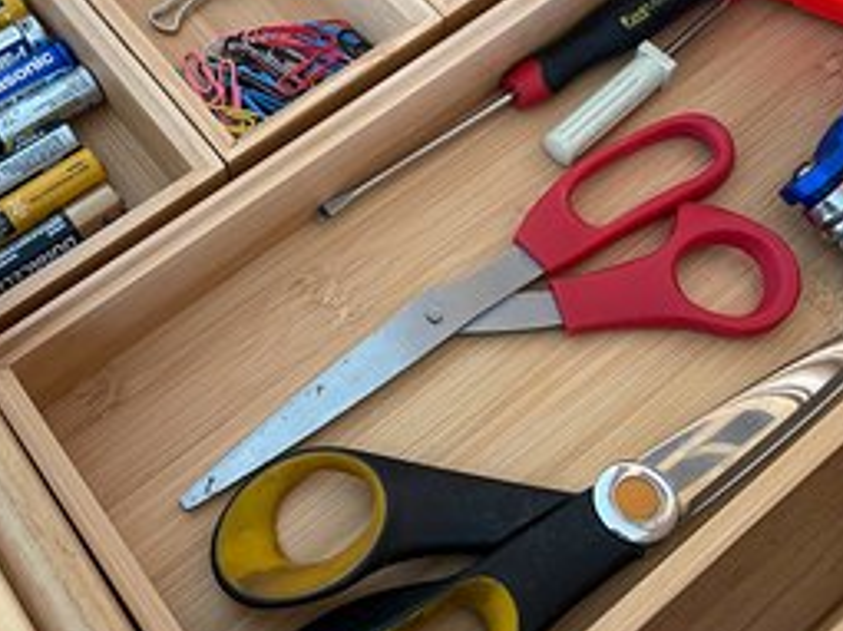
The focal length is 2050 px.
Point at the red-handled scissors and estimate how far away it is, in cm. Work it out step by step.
Pixel: (553, 298)
Endpoints: (183, 497), (732, 213)
Span in pixels = sqrt((732 - 183)^2 + (497 - 213)^2) = 618 px
True span ≈ 17.6 cm
Distance = focal length * true span / span in pixels = 2050 * 17.6 / 618 = 58.4 cm
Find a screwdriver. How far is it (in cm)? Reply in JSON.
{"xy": [580, 51], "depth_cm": 61.6}
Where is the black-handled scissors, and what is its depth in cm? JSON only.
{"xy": [504, 540], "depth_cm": 54.2}
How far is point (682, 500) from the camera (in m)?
0.54
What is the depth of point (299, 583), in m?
0.54
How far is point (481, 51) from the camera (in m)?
0.60
